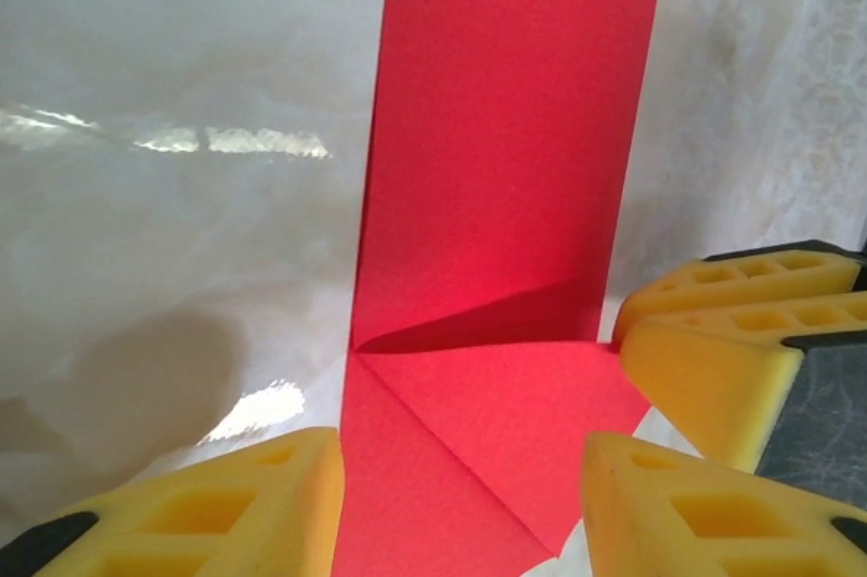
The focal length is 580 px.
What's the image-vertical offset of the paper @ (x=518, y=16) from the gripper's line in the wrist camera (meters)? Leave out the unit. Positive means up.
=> 0.062
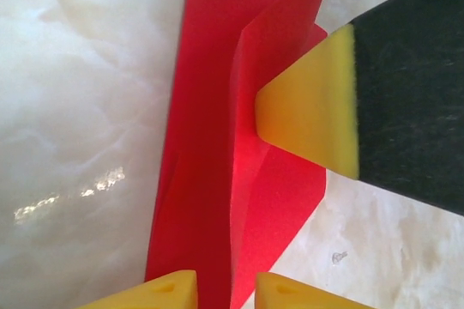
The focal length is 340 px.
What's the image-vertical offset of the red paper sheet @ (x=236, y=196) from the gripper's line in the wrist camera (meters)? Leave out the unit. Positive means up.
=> 0.004
